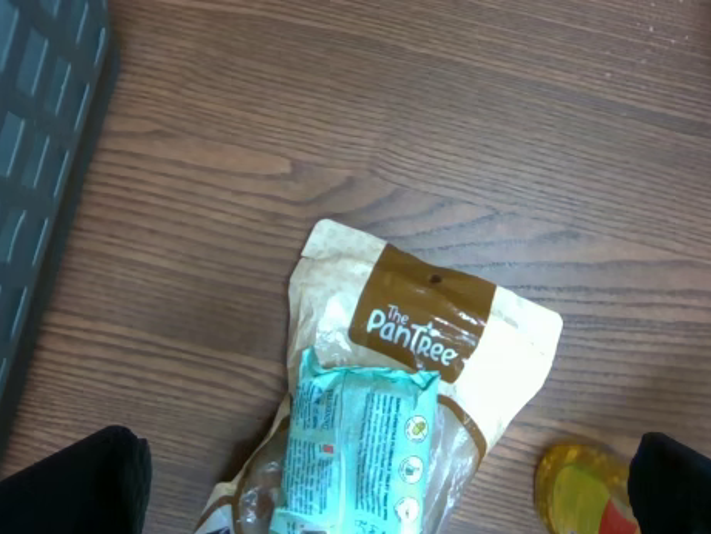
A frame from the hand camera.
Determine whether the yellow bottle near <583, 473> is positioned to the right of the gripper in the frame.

yes

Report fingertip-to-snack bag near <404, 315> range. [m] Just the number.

0.176

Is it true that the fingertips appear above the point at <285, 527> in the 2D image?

yes

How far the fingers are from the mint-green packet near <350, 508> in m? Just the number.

0.174

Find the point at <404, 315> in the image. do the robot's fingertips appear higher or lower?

lower

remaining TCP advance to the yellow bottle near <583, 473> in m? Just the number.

0.125

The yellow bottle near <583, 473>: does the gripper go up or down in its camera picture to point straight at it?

down

